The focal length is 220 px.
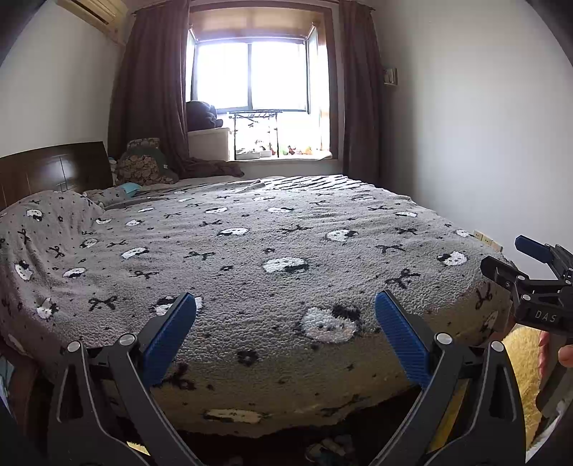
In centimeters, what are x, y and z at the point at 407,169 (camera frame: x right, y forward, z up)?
(107.9, 172.2, 55.4)

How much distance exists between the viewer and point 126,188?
3.877 ft

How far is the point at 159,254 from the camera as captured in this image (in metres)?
0.523

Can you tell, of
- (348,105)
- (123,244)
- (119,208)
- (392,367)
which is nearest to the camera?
(392,367)

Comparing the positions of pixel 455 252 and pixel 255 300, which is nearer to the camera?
pixel 255 300

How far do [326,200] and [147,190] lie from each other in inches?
51.51

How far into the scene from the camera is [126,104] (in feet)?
4.395

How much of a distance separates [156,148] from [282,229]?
155.2 cm

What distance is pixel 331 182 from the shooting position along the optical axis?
1370 millimetres

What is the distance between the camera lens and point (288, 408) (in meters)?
0.259

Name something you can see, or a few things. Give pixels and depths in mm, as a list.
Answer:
- bed [272, 251]: 529 mm

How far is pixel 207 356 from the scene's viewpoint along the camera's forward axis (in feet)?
0.836

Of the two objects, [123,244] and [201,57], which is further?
[201,57]

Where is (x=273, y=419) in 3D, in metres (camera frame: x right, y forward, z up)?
(-0.022, 0.261, -0.308)

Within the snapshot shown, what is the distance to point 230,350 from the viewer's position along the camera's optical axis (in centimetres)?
26.6

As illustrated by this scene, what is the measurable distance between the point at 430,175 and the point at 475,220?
0.546 meters

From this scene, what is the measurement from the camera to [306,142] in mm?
2546

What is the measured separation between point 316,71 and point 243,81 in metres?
0.875
